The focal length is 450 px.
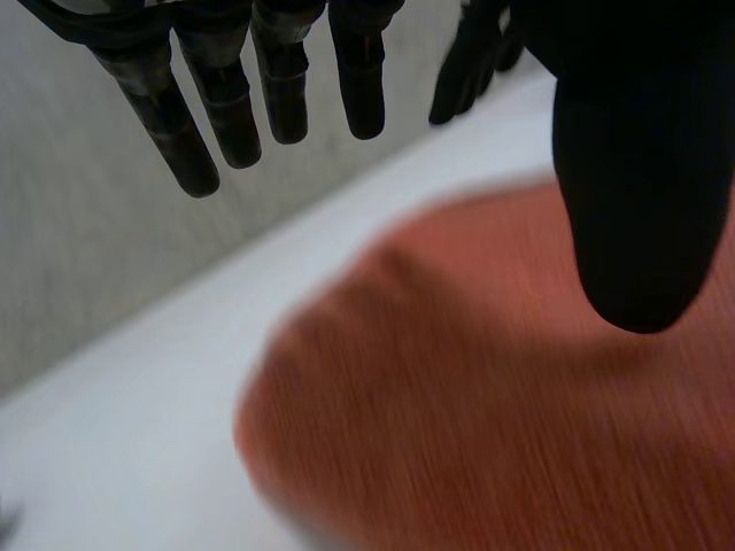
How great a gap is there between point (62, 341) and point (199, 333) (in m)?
0.278

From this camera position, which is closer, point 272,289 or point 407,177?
point 272,289

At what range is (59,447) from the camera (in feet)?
1.109

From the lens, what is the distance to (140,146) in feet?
1.870

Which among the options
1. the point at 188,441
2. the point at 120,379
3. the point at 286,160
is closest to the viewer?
the point at 188,441

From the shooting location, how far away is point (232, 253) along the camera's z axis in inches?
25.56

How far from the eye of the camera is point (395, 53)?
0.714 meters

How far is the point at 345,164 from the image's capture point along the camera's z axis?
708 millimetres

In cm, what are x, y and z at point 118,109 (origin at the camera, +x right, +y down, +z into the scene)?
(-30.8, -21.0, 55.2)

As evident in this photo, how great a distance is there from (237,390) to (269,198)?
42.1 cm

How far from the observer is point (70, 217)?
1.796 ft

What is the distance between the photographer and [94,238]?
56.4 cm

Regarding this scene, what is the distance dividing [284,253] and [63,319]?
0.989 ft

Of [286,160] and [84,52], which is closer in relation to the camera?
[84,52]

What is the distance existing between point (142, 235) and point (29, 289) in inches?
5.61

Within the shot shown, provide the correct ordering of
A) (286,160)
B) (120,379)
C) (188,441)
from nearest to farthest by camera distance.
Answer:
(188,441), (120,379), (286,160)

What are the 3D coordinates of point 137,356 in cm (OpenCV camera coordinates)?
(-22.7, 7.6, 44.0)

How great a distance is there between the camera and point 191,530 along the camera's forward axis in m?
0.202

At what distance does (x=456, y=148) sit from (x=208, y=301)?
14.04 inches

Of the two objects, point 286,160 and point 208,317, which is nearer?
point 208,317

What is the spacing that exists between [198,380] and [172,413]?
3.3cm

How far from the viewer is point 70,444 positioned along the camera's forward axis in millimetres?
331

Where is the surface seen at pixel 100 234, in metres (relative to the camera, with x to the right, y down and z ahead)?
(-0.339, -0.057, 0.566)
